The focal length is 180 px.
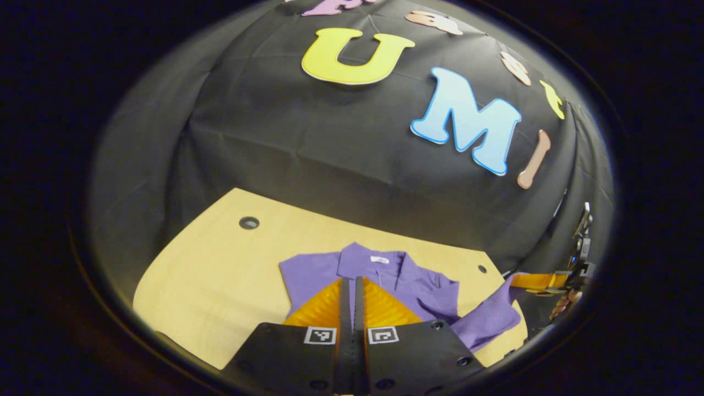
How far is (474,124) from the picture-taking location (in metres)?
0.397

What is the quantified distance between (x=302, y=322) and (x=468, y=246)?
828 mm

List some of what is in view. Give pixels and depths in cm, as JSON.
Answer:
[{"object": "purple button shirt", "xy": [379, 272], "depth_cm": 43.4}, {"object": "wooden table", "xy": [220, 275], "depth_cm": 25.8}]

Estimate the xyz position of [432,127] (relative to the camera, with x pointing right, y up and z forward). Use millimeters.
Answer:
(230, 244, 428)

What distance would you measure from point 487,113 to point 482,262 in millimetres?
699

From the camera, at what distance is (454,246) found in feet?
2.178

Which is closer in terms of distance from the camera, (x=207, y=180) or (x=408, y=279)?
(x=408, y=279)

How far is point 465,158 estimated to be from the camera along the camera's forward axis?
45.8 centimetres

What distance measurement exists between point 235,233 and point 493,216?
3.026ft

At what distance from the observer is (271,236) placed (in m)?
0.427

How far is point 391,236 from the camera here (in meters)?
0.617

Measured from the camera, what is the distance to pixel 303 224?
0.525m

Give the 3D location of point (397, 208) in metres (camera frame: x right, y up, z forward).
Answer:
(0.154, -0.022, 0.578)

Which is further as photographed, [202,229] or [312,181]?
[312,181]

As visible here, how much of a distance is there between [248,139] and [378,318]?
2.047 feet

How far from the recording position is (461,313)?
32.5 centimetres

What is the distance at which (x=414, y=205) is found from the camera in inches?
22.34
